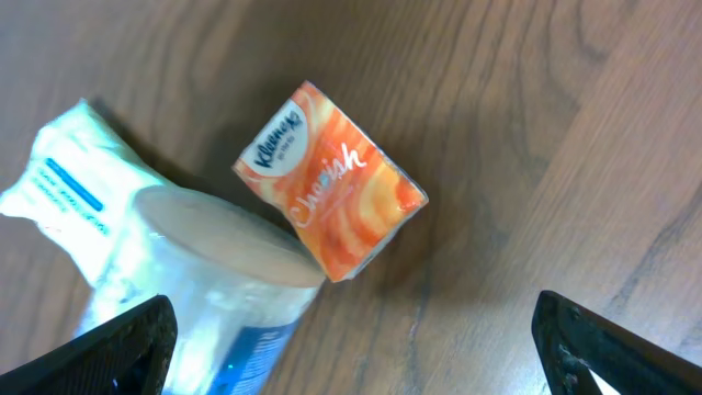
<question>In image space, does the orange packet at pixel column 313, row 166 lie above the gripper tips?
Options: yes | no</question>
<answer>yes</answer>
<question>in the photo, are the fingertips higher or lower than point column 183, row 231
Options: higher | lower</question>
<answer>lower</answer>
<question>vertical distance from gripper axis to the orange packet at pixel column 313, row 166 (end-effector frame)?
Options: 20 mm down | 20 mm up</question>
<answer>20 mm up</answer>
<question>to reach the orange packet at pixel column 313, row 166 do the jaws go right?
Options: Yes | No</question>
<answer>No</answer>
